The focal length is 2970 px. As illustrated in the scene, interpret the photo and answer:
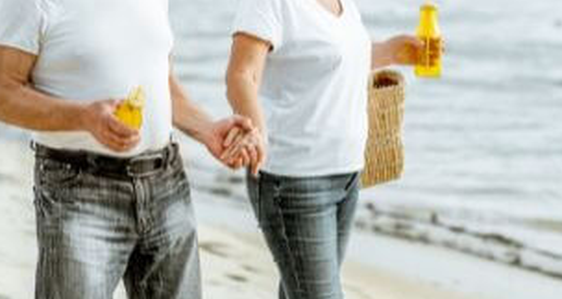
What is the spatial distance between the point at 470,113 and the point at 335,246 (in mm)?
14032

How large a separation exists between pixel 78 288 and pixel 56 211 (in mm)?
181

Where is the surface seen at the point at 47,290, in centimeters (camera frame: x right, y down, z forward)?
(-52, 31, 656)

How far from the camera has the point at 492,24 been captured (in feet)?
90.6

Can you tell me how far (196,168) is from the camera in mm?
17972

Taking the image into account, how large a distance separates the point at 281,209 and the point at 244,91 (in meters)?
0.46

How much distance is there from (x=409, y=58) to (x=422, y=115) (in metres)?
13.0

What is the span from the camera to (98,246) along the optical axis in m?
6.61

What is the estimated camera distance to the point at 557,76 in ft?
78.6

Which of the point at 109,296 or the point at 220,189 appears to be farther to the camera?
the point at 220,189

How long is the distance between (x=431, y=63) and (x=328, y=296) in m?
0.98

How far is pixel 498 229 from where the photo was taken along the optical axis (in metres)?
16.3

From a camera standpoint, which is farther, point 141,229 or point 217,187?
point 217,187

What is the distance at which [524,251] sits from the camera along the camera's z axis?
15485 millimetres

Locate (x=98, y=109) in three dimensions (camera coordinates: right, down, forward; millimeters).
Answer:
(-380, -83, 6197)

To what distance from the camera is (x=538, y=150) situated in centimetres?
1977

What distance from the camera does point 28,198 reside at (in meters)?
14.6

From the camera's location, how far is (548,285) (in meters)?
14.4

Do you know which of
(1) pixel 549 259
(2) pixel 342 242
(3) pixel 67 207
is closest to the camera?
(3) pixel 67 207

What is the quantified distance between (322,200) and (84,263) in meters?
1.11

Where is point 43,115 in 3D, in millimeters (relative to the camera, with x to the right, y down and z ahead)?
(-508, -73, 6351)

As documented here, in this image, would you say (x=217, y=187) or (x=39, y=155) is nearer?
(x=39, y=155)

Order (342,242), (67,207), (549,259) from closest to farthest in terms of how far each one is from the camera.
(67,207) < (342,242) < (549,259)
